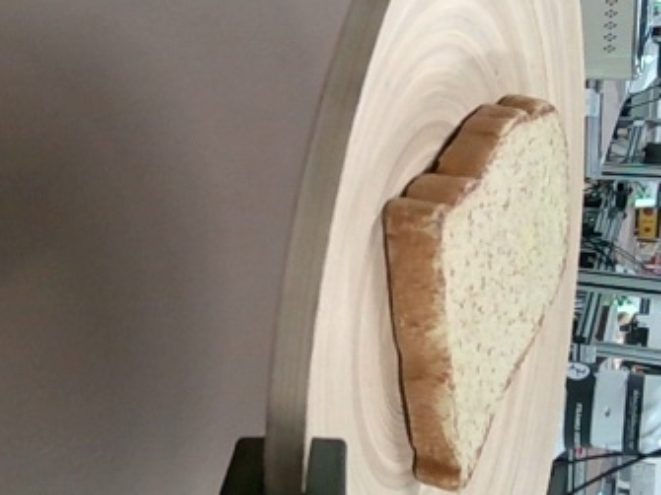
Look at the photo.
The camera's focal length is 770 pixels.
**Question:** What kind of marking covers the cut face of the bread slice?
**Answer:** It is covered in small brownish specks.

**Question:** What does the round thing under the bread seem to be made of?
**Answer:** It seems to be made of pale wood.

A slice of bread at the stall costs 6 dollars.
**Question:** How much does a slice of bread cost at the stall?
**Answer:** A slice of bread costs 6 dollars.

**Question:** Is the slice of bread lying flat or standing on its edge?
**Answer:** Lying flat

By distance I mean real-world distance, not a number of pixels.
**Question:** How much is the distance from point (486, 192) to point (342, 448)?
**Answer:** 0.112 m.

